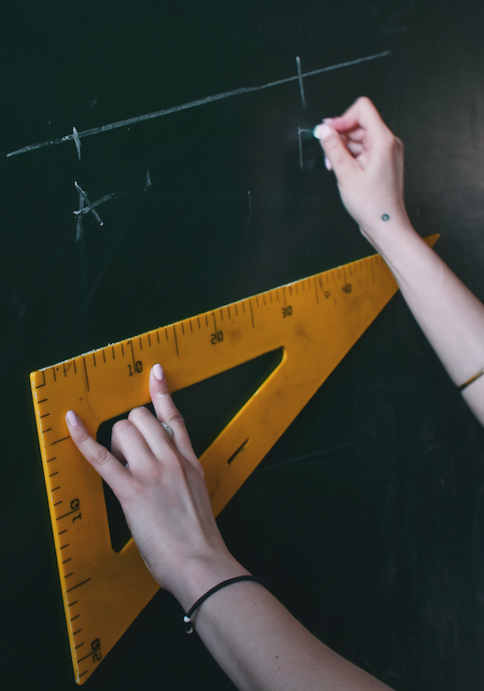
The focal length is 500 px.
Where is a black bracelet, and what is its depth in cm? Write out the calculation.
Location: (214, 590)
Opposite edges: (183, 618), (257, 576)
Apparent size = sqrt((257 - 183)**2 + (618 - 576)**2) = 85 px
Physical size ~ 6.0 cm
Depth = focal length * physical size / apparent size = 500 * 6.0 / 85 = 35.3 cm
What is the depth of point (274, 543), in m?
0.521
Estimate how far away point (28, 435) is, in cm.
42.9
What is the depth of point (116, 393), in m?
0.431
